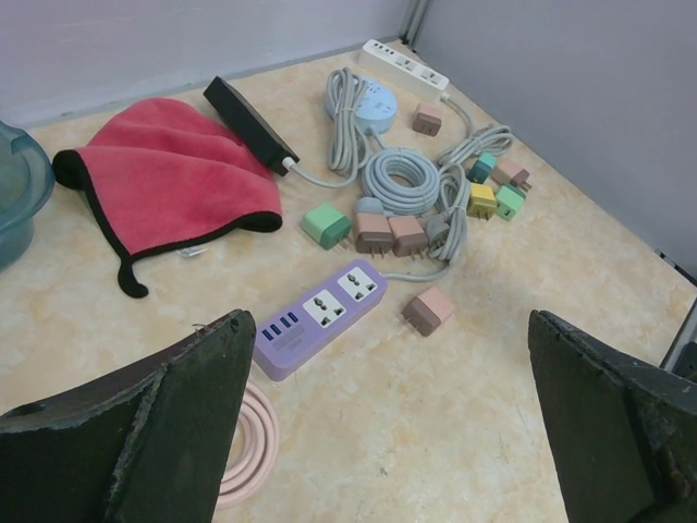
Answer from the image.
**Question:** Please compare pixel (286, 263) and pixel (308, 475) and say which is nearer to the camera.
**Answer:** Pixel (308, 475).

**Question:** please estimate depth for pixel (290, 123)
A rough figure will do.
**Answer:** 68 centimetres.

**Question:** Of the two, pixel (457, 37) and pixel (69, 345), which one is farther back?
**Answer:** Pixel (457, 37).

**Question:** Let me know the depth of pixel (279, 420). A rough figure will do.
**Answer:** 44 centimetres.

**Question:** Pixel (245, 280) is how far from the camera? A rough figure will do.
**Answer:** 51 centimetres.

